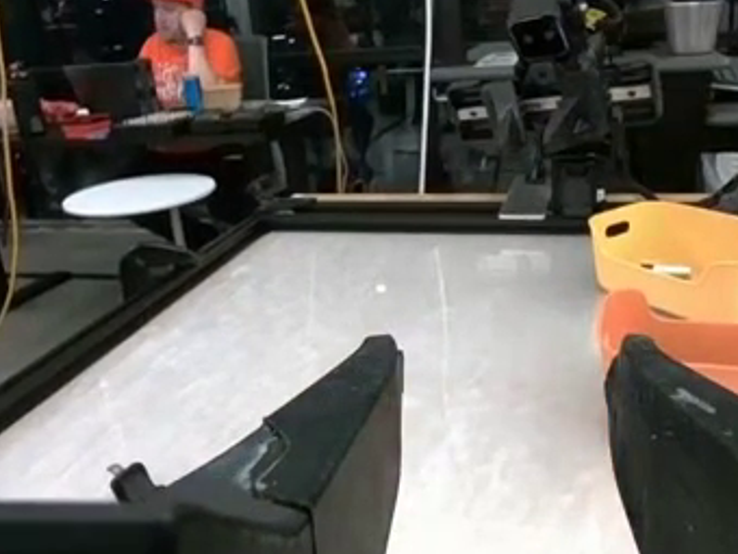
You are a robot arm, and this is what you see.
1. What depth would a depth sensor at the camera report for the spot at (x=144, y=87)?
~2.27 m
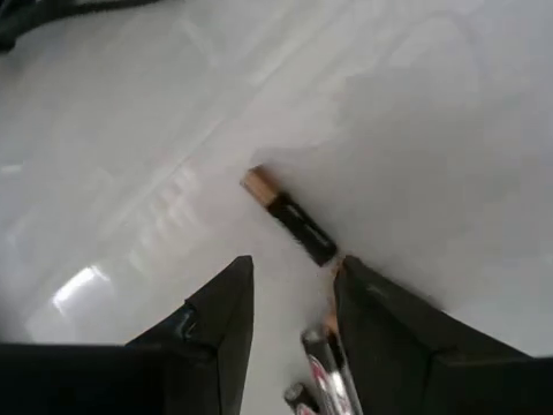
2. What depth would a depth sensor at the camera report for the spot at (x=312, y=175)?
~0.15 m
